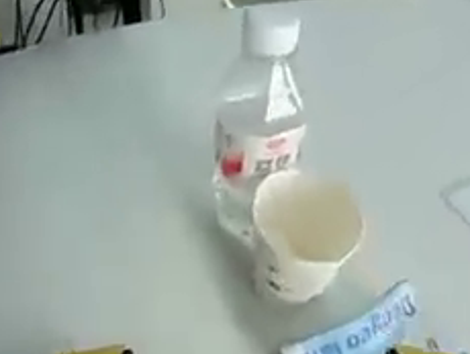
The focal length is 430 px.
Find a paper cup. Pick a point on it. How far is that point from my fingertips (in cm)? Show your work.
Where the fingertips would meet: at (285, 334), depth ≈ 12.8 cm
Paper cup: at (305, 217), depth ≈ 26.4 cm
Ahead = object depth - fingertip depth = 26.4 - 12.8 = 13.6 cm
Right of the fingertips ≈ 2.3 cm
Down from the fingertips ≈ -1.8 cm
Total distance = sqrt(ahead^2 + right^2 + down^2) = sqrt(13.6^2 + 2.3^2 + (-1.8)^2) = 13.9 cm
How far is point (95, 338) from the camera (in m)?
0.26
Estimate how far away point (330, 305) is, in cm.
29.1
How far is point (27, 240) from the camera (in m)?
0.31
